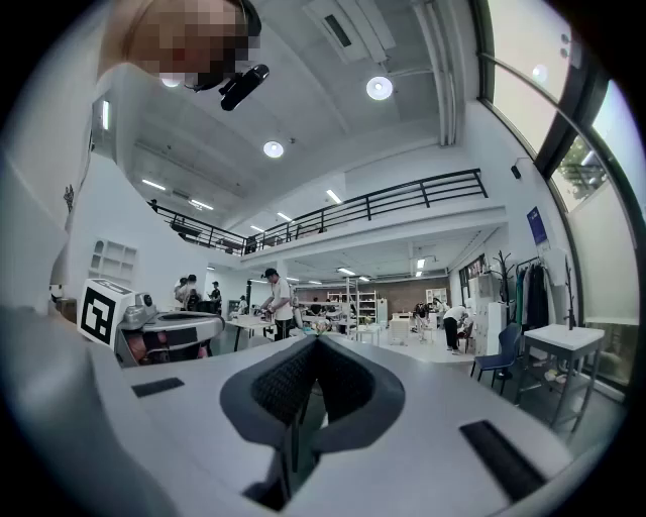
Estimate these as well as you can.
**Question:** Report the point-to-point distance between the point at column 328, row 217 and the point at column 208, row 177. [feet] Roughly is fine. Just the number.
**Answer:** 18

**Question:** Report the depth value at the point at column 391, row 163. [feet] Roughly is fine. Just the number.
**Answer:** 11

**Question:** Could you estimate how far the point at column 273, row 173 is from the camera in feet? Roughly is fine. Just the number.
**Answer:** 17

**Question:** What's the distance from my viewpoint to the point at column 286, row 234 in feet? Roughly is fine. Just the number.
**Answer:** 16

